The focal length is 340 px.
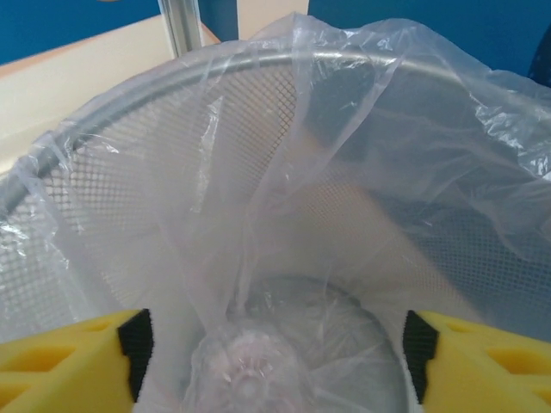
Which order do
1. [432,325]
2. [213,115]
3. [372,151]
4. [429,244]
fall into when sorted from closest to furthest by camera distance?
[432,325] < [213,115] < [372,151] < [429,244]

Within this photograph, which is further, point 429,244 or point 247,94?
point 429,244

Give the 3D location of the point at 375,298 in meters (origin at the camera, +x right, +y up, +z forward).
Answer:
(0.077, -0.069, 0.253)

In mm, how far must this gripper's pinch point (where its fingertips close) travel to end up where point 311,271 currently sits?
184

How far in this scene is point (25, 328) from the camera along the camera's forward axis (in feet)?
0.385

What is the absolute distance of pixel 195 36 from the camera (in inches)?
17.91

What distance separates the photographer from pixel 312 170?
216mm

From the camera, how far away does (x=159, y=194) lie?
0.539 feet

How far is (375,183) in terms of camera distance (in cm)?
21.6

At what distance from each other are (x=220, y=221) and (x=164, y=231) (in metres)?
0.042

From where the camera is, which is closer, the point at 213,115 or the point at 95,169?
the point at 95,169

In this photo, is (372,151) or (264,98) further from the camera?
(372,151)

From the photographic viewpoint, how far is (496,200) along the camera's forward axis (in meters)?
0.173

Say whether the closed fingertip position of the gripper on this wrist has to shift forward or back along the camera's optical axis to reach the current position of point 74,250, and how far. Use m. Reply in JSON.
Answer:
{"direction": "forward", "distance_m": 0.040}

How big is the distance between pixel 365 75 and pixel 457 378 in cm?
13.7

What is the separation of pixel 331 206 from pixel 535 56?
0.455 ft

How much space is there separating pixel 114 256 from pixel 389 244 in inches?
7.13

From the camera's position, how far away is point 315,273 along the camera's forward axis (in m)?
0.275

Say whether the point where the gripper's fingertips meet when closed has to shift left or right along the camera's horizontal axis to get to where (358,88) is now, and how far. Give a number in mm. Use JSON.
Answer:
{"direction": "right", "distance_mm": 41}

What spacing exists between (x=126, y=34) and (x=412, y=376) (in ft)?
1.603

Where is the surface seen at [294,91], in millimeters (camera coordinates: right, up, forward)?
(10, 57, 169)

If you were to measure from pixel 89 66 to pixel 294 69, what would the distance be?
0.386 m

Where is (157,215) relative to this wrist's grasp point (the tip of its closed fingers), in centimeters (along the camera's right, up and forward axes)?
(-6.0, 2.9, 7.5)

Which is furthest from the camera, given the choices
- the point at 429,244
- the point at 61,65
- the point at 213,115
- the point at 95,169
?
the point at 61,65

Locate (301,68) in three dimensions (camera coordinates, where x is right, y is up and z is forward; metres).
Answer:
(0.013, 0.066, 0.161)

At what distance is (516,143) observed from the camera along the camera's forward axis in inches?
5.95

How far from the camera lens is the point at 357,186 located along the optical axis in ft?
0.734
